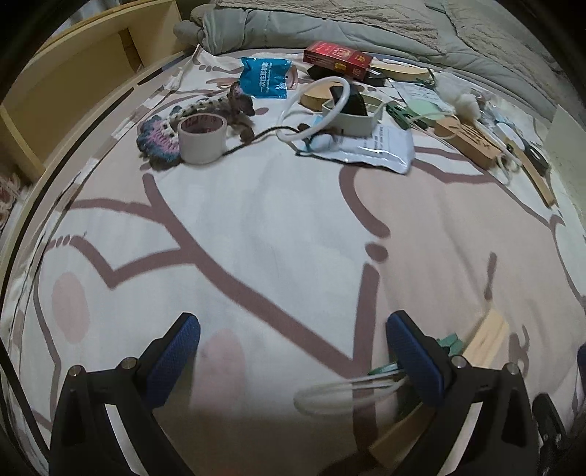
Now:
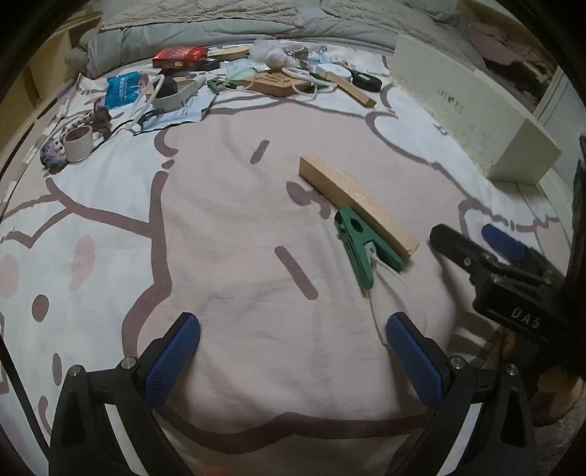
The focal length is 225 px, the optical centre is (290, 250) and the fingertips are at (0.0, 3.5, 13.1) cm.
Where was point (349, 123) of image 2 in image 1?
[544, 234]
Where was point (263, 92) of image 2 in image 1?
[462, 152]
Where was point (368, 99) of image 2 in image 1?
[552, 196]
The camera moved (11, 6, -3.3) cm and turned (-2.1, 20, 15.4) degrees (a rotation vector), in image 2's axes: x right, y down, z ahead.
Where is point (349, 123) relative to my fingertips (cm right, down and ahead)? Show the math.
Match in image 1: (544, 234)
Lens distortion: too large to triangulate
Depth ~ 20.5 cm
Right of the camera ~ 6.2 cm
Down from the camera ~ -13.5 cm
Offset = (right, down, depth) - fingertips = (6.2, -13.5, 20.5) - (0.0, 3.5, 13.1) = (6.2, -17.0, 7.4) cm
If I closed now, would that point be between the fingertips? no
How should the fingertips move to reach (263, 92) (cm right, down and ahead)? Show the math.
Match in image 1: (462, 152)
Lens distortion: too large to triangulate
Depth ~ 23.2 cm
Right of the camera ~ -3.4 cm
Down from the camera ~ -20.0 cm
Offset = (right, down, depth) - fingertips = (-3.4, -20.0, 23.2) - (0.0, 3.5, 13.1) = (-3.4, -23.5, 10.1) cm
If I closed now, would that point be between the fingertips? no
